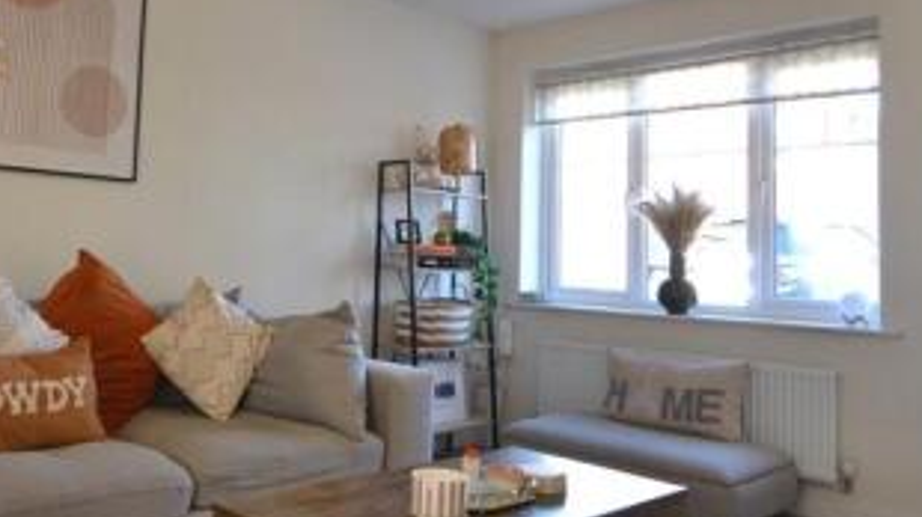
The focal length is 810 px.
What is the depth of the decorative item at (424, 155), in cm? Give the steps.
Opposite edges: (423, 123), (428, 186)
Real span ≈ 32.9 cm
Span in pixels = √((428 − 423)² + (186 − 123)²) = 63 px
Depth = focal length × real span ÷ span in pixels = 810 × 32.9 ÷ 63 = 423.0 cm
